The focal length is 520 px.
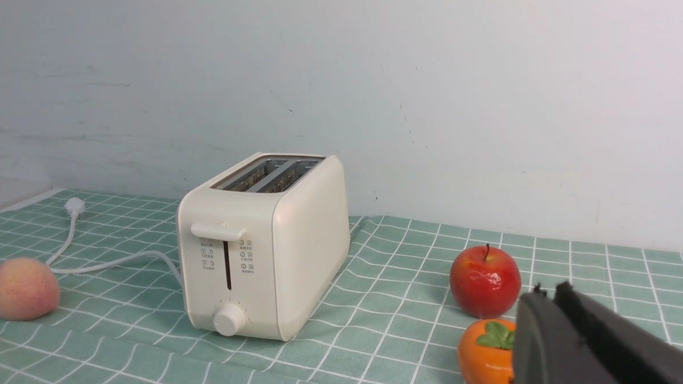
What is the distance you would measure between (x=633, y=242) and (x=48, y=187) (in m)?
1.19

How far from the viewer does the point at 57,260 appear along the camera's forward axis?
83.6cm

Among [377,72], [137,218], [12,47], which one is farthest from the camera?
[12,47]

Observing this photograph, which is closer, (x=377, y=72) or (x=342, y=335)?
(x=342, y=335)

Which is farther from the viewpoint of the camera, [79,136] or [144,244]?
[79,136]

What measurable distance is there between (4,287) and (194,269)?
259 mm

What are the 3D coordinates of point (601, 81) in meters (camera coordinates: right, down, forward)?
(0.368, -0.156, 0.746)

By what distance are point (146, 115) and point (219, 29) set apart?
24.8 cm

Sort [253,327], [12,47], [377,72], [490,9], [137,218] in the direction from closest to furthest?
1. [253,327]
2. [490,9]
3. [377,72]
4. [137,218]
5. [12,47]

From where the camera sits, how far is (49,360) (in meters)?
0.58

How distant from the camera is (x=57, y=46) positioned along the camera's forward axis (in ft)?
3.48

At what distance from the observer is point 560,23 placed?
29.09 inches

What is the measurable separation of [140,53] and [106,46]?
0.259 feet

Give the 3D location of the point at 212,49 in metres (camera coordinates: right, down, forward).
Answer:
(-0.230, -0.253, 0.938)

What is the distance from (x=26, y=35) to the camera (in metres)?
1.08

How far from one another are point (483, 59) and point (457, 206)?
0.24 metres

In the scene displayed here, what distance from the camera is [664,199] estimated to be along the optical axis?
765 millimetres

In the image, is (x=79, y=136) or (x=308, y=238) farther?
(x=79, y=136)

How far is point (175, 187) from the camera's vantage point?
42.55 inches

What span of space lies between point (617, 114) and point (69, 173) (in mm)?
1091

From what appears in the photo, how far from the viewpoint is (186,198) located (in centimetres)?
55.6

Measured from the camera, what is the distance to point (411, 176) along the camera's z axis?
89.4 cm

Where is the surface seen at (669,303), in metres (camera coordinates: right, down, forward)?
(0.399, 0.136, 0.631)
